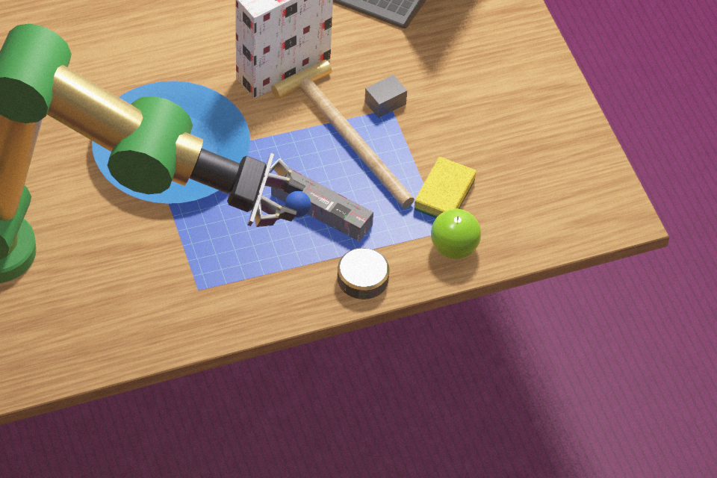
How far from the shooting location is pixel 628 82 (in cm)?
515.5

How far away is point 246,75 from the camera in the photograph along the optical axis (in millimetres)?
4052

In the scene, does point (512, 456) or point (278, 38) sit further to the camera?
point (512, 456)

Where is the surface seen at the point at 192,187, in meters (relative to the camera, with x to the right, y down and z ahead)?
(-0.281, -0.088, 3.941)

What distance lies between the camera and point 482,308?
4773 mm

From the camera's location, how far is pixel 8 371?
371.6 cm

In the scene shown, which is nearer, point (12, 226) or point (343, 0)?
point (12, 226)

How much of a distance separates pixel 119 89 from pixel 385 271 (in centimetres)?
61.6

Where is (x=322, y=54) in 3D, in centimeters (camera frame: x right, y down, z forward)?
(-6.4, -32.5, 410.6)

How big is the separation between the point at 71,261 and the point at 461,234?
0.646 m

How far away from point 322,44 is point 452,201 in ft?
1.284

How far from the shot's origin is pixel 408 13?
419.3 centimetres

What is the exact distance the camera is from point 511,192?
397.2 centimetres

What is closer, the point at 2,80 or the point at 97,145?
the point at 2,80

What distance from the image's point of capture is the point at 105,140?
11.372ft

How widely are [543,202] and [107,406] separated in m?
1.101

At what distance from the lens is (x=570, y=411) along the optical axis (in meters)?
4.630
